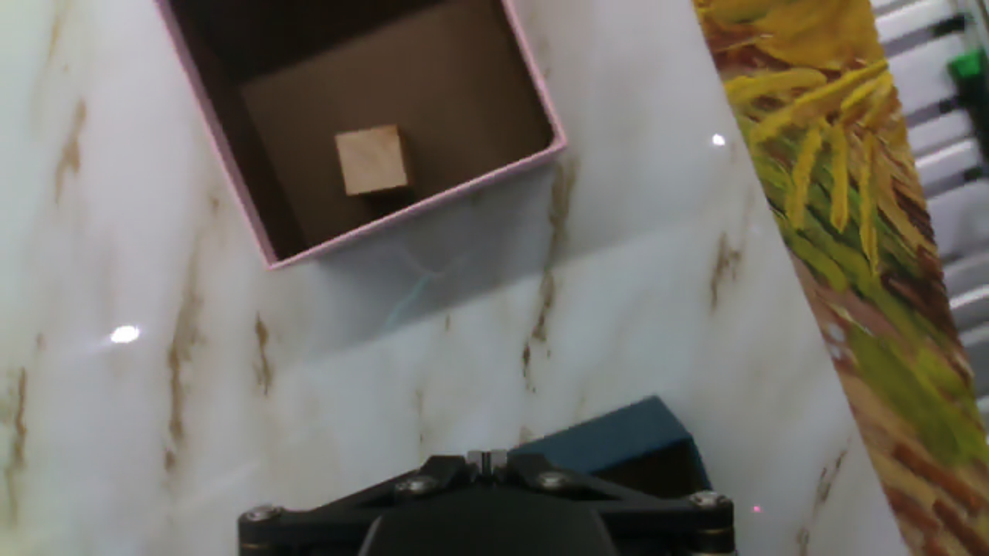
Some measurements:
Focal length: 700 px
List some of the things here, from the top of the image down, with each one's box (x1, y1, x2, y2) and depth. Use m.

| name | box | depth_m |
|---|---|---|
| pink open box | [158, 0, 566, 269] | 0.370 |
| colorful painting | [695, 0, 989, 556] | 0.371 |
| wooden cube | [335, 125, 411, 196] | 0.342 |
| blue box | [513, 397, 711, 499] | 0.318 |

